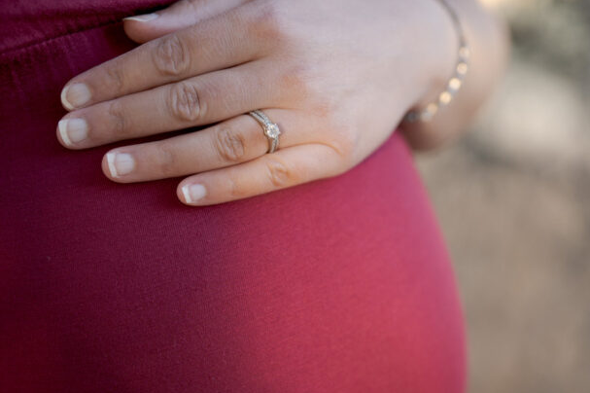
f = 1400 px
Looking at the point at (244,254) and the thin chain bracelet, what sits nearer the lens is the point at (244,254).
The image puts the point at (9,381) at a depth of 50 cm.
The distance from the point at (244,254) to the thin chain bracelet at pixel (457,70) is 19 cm.
In this image, the depth of the point at (39,113) is roughly 49 cm.
